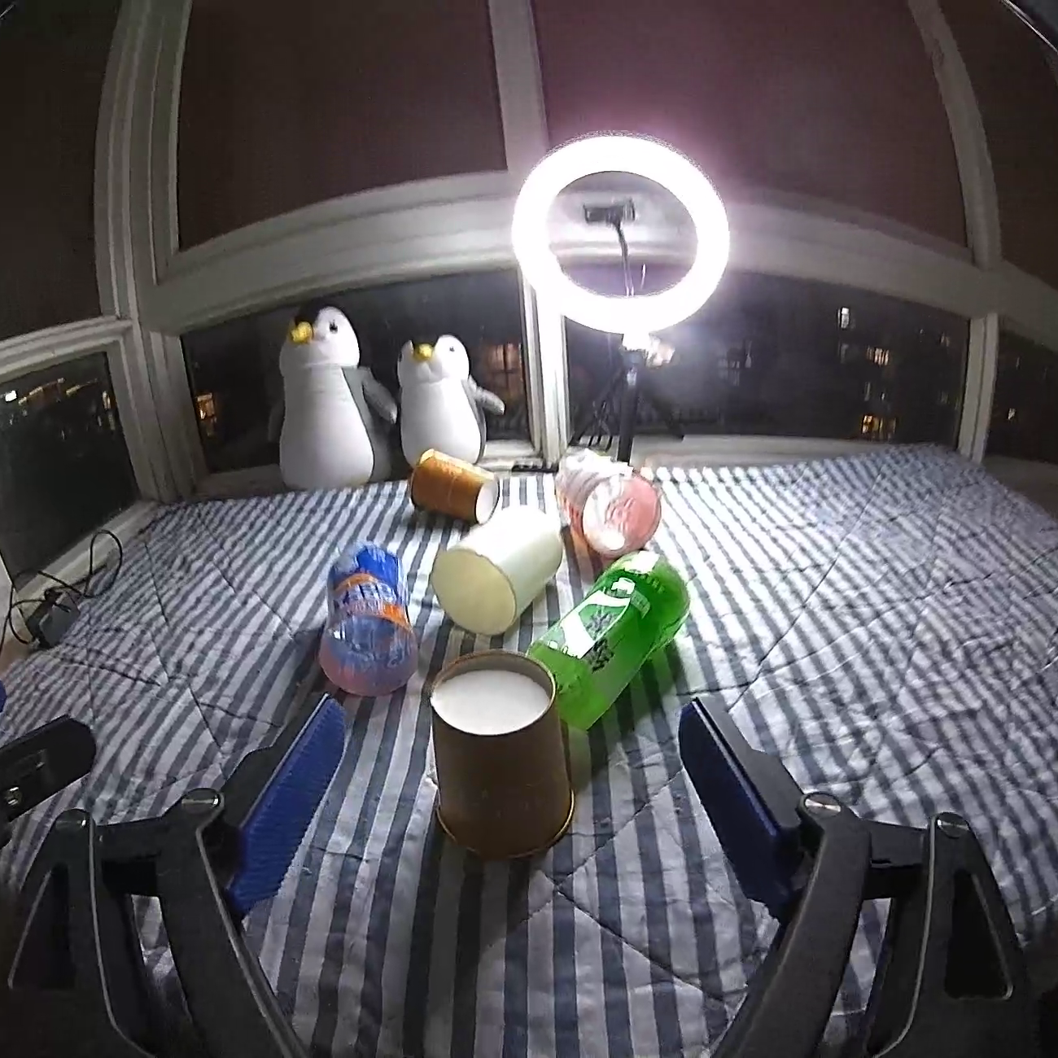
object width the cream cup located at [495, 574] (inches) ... 2.9
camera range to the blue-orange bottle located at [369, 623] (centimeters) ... 31.6
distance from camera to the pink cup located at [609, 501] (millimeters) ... 453
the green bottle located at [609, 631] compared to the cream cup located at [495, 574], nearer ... green bottle
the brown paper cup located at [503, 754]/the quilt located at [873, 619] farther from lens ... quilt
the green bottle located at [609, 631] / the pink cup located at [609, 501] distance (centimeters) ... 19.4
